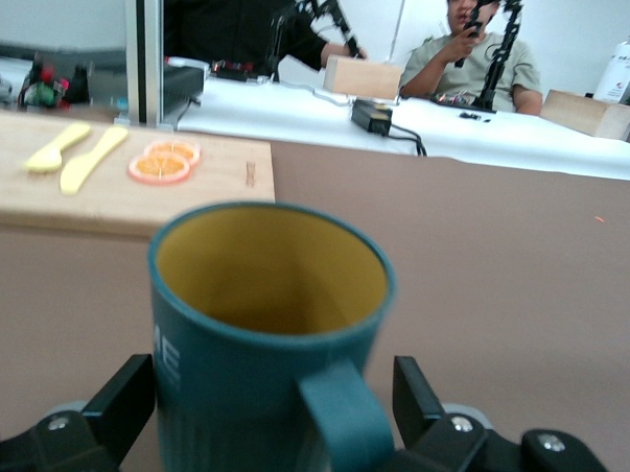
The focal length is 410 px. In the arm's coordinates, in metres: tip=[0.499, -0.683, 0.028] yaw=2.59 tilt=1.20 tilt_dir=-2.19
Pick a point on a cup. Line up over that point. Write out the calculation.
Cup: pixel (273, 293)
Where the gripper would land: (264, 433)
Gap right in the picture ≈ -0.004 m
Gap up in the picture ≈ 0.026 m
Picture right, in the arm's axes = (cos(yaw), sin(yaw)) = (cos(2.59), sin(2.59)) = (-0.852, 0.524)
Picture up, in the arm's axes = (-sin(yaw), cos(yaw)) = (-0.524, -0.852)
Move = gap right · picture right + gap up · picture up = -0.004 · (-0.852, 0.524) + 0.026 · (-0.524, -0.852) = (-0.010, -0.024) m
Target = tip + move = (0.499, -0.683) + (-0.010, -0.024) = (0.489, -0.707) m
Distance to move = √((-0.010)² + (-0.024)²) = 0.026 m
Lined up already (within 0.02 m)? 0.026 ≥ 0.02, so no
